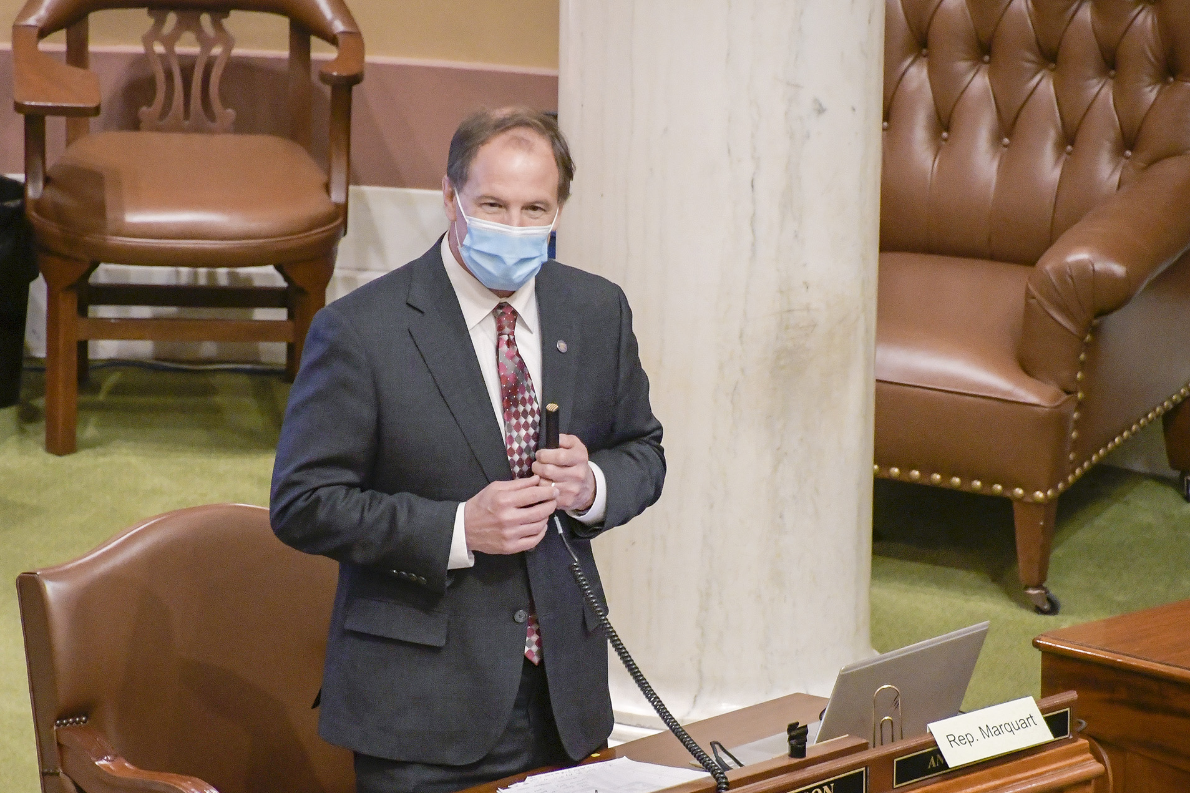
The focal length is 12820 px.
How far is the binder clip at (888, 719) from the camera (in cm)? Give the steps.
Endpoints: (891, 684), (890, 742)
Real size ≈ 8.6 cm
Size in the image = √((891 - 890)² + (742 - 684)²) = 58 px
Depth = focal length · real size / size in the image = 12820 · 8.6 / 58 = 1900.9 cm
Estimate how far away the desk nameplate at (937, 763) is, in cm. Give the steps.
Endpoints: (894, 773), (1070, 722)
Real size ≈ 27.2 cm
Size in the image = √((1070 - 894)² + (773 - 722)²) = 183 px
Depth = focal length · real size / size in the image = 12820 · 27.2 / 183 = 1905.5 cm
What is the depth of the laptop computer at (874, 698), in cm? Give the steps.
Endpoints: (734, 748), (973, 671)
Real size ≈ 37.2 cm
Size in the image = √((973 - 734)² + (748 - 671)²) = 251 px
Depth = focal length · real size / size in the image = 12820 · 37.2 / 251 = 1900.0 cm
